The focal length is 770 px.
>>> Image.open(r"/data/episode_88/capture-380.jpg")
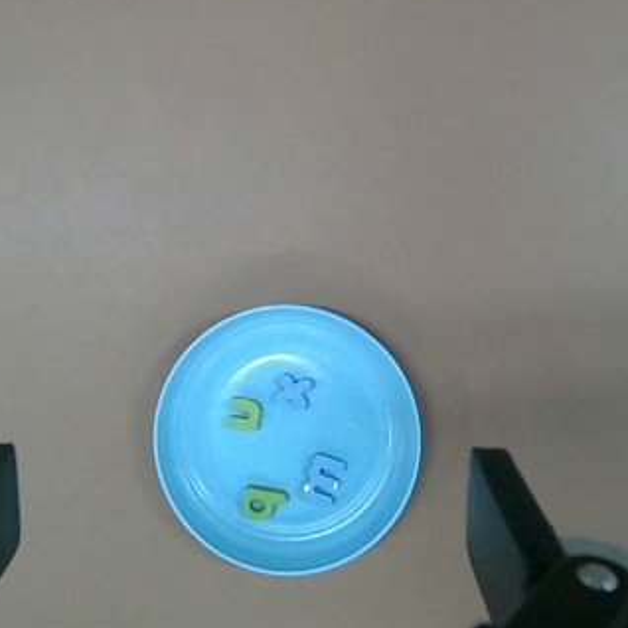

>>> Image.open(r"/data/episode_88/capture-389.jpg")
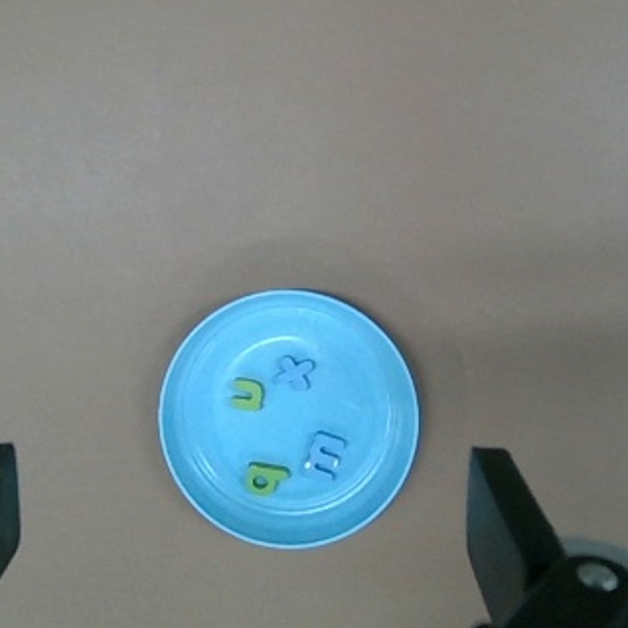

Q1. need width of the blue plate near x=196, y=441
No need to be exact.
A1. 200 millimetres

